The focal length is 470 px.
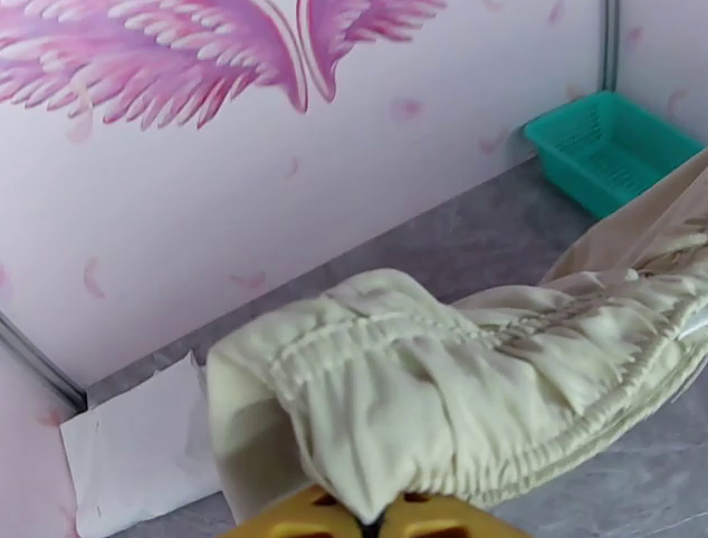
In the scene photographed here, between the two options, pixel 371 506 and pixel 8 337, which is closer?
pixel 371 506

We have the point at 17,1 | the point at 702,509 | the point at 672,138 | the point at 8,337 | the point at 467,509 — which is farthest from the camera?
the point at 672,138

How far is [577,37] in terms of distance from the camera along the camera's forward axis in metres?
0.720

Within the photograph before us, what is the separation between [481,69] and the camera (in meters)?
0.689

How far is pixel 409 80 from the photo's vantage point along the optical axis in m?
0.653

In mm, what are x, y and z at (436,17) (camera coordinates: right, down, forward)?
(116, -362, 598)

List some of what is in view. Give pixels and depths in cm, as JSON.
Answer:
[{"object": "white cloth", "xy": [127, 442], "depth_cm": 60.2}]

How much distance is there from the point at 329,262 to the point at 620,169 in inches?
22.87

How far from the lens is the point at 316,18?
1.758 ft

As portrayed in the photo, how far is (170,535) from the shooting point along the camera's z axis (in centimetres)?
52.4

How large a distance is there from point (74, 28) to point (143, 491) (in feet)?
1.957

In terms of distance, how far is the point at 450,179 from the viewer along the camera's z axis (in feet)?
2.658

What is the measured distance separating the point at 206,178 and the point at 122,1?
276mm

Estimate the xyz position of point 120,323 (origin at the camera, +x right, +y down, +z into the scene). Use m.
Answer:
(-0.385, 0.090, 0.697)

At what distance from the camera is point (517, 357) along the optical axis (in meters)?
0.089

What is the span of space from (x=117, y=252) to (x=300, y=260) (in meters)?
0.303

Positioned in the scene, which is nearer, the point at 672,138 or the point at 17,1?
the point at 17,1

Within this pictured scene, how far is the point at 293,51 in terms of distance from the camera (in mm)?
555
